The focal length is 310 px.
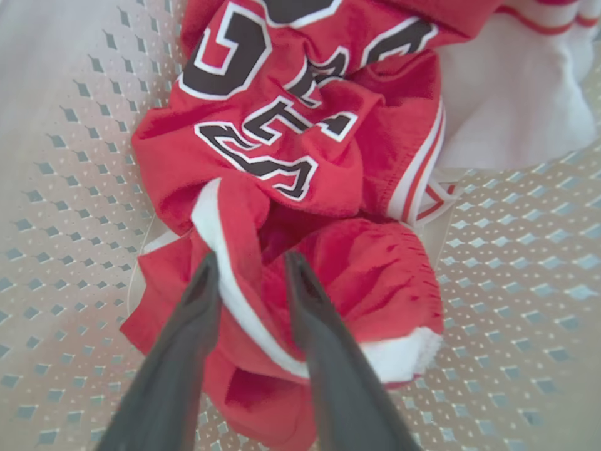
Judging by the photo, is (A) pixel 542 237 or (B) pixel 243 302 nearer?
(B) pixel 243 302

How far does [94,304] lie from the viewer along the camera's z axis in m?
0.154

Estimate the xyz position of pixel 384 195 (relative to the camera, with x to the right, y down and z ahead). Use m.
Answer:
(0.042, -0.015, 0.162)

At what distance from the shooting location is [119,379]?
5.58 inches

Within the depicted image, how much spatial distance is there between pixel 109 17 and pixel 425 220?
196 mm

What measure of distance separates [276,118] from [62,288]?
0.130 m

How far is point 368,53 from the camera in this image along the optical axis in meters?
0.122

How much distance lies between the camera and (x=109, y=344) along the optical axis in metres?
0.155

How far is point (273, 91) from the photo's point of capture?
0.134 m

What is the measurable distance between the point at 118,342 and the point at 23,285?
0.221ft

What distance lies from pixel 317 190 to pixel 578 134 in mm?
99

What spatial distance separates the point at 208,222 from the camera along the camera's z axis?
96 mm

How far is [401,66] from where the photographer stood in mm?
130

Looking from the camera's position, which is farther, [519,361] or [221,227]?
[519,361]

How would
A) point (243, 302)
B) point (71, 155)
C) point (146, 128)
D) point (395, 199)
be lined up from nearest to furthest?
point (243, 302), point (71, 155), point (146, 128), point (395, 199)

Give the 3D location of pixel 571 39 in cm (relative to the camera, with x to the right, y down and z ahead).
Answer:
(9.2, -6.3, 10.9)

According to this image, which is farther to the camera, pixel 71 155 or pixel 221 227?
pixel 71 155

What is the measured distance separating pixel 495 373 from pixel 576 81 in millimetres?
118

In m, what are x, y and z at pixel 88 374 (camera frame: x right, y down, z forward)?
(-0.097, 0.069, 0.130)

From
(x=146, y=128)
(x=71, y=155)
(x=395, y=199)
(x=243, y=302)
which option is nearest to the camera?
(x=243, y=302)

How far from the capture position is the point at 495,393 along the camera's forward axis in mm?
133

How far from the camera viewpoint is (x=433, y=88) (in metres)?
0.139

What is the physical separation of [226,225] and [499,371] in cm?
12.8
